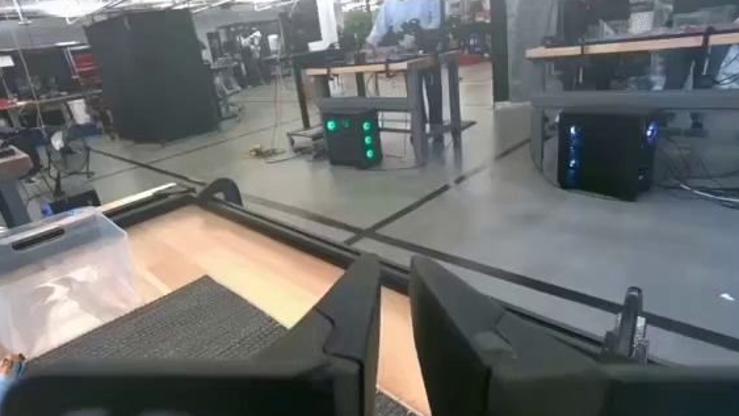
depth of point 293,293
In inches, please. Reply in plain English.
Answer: The estimated depth of point 293,293 from the camera is 17.3 inches.
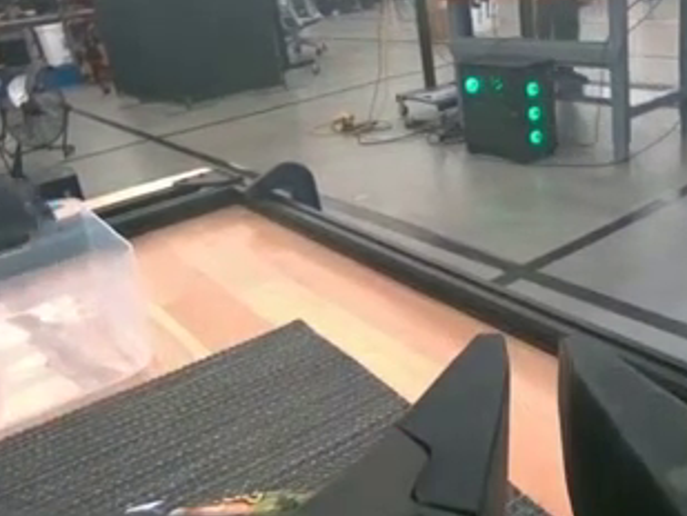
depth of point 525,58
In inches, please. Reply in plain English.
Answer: The estimated depth of point 525,58 from the camera is 128.2 inches.
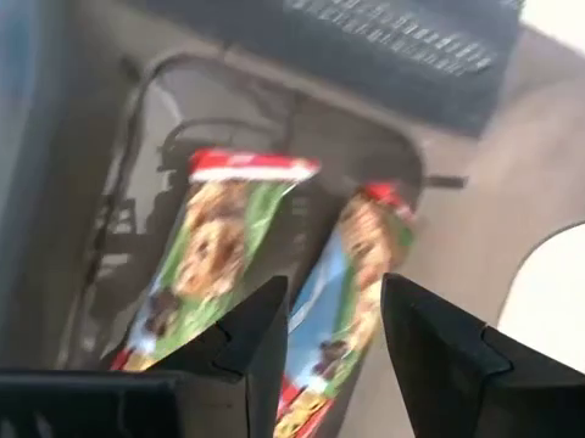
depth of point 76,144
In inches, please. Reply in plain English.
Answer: The estimated depth of point 76,144 from the camera is 5.5 inches.
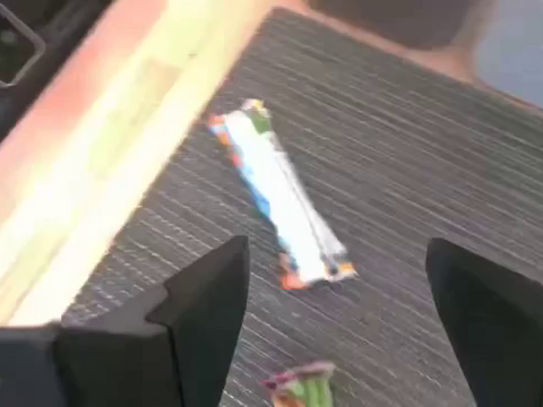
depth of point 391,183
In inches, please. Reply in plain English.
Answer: The estimated depth of point 391,183 from the camera is 8.9 inches.
